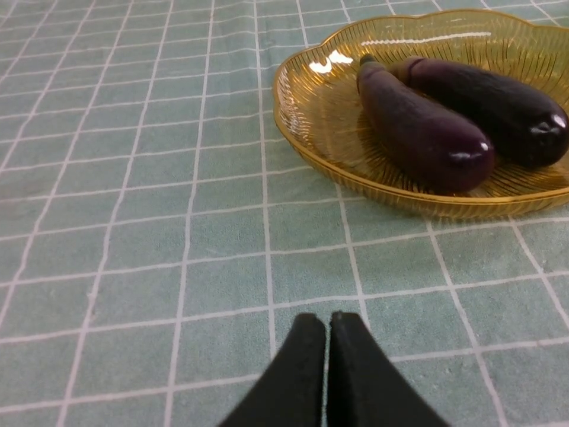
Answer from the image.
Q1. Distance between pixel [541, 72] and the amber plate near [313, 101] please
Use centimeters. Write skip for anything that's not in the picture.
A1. 18.1cm

